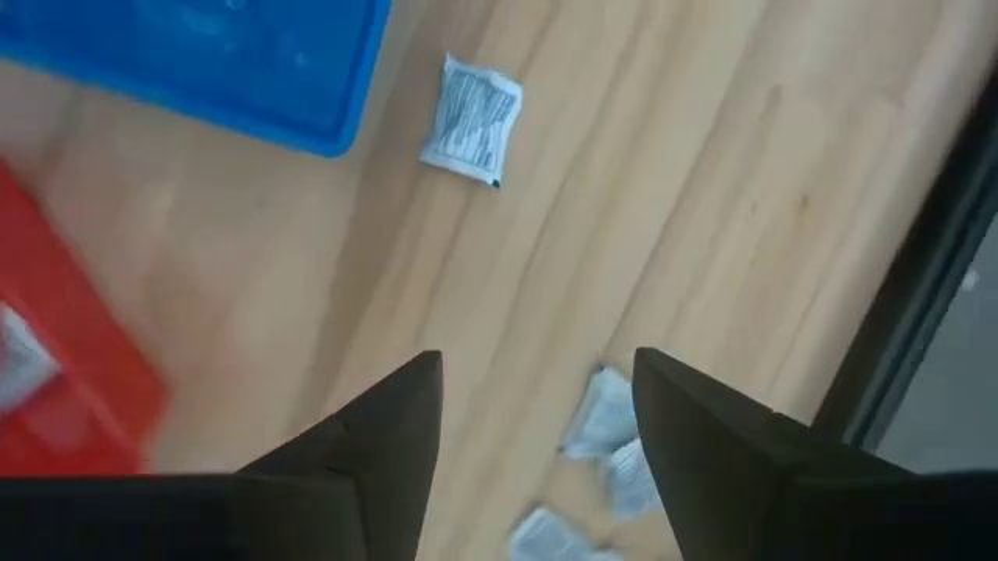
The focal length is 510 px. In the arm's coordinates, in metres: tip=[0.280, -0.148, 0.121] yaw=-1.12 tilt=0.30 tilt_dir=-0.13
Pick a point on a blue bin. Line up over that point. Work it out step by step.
Blue bin: at (258, 64)
Going straight down, the gripper lands at: (472, 292)
Gap right in the image ≈ -0.092 m
Gap up in the image ≈ 0.100 m
Image right, in the arm's axes = (cos(yaw), sin(yaw)) = (cos(-1.12), sin(-1.12)) = (0.436, -0.900)
Image up, in the arm's axes = (-sin(yaw), cos(yaw)) = (0.900, 0.436)
Move = gap right * image right + gap up * image up = -0.092 * (0.436, -0.900) + 0.100 * (0.900, 0.436) = (0.050, 0.126) m
New position = tip + move = (0.280, -0.148) + (0.050, 0.126) = (0.330, -0.022) m
Length of the move = sqrt(0.050^2 + 0.126^2) = 0.136 m
Lined up already (within 0.02 m)? 0.136 >= 0.02, so no
